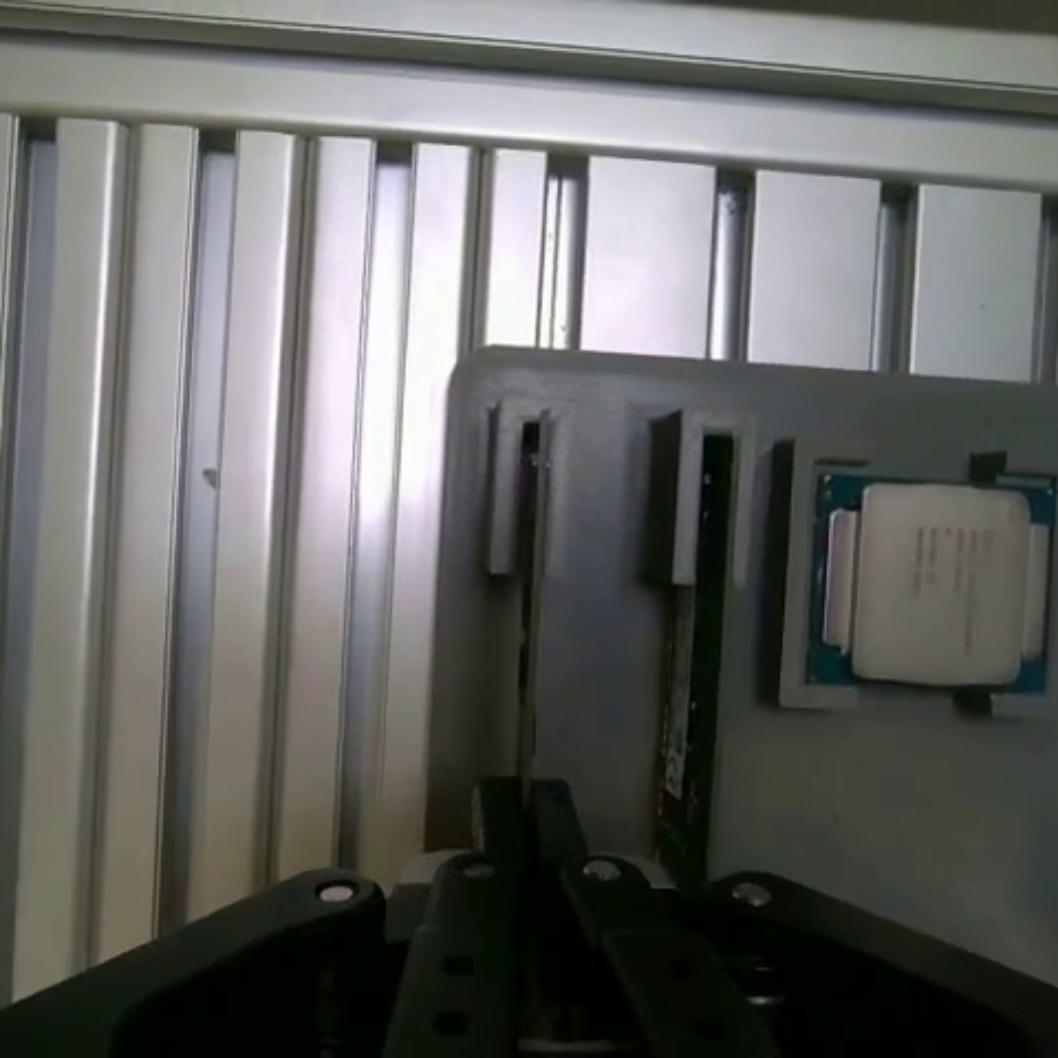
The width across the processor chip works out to 5.1 cm.
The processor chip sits 18.2 cm from the camera.
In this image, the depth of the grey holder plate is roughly 19.3 cm.
